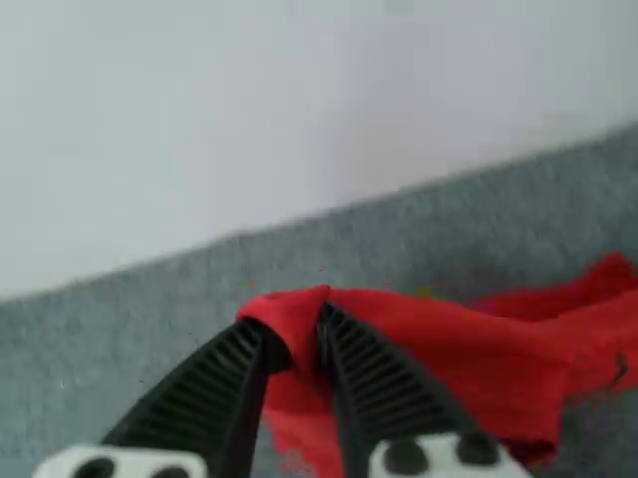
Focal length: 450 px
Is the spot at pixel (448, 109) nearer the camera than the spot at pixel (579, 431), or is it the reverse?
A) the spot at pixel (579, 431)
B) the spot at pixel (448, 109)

A

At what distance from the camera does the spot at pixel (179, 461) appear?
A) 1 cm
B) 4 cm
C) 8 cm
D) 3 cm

C

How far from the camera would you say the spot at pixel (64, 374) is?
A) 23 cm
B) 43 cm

B

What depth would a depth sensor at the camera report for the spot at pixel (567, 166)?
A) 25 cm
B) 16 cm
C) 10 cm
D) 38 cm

D

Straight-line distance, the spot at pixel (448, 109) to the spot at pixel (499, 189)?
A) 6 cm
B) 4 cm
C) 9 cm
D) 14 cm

C

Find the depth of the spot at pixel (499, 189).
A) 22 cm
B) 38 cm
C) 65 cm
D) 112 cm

B

